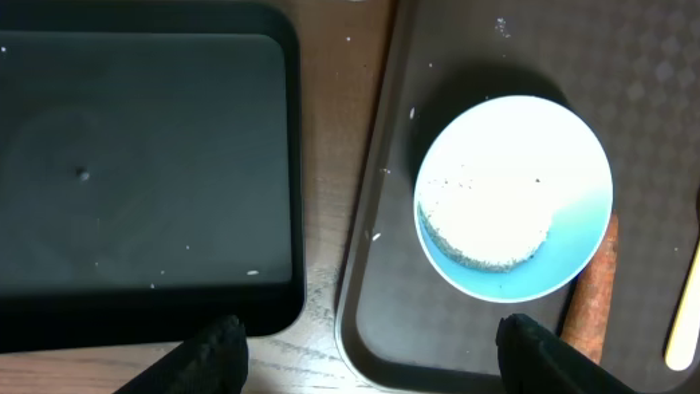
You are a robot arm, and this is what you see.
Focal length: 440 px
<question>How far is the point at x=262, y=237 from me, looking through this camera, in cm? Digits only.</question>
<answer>28.4</answer>
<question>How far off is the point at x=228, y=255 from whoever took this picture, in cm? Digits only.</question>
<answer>28.4</answer>
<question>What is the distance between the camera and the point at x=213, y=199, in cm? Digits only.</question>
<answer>27.8</answer>
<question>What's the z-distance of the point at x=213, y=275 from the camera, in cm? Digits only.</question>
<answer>28.5</answer>
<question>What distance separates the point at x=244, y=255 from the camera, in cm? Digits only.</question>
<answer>28.4</answer>
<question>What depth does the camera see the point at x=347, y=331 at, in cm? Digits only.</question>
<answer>29.6</answer>
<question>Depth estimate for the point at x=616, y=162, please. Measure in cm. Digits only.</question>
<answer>29.4</answer>
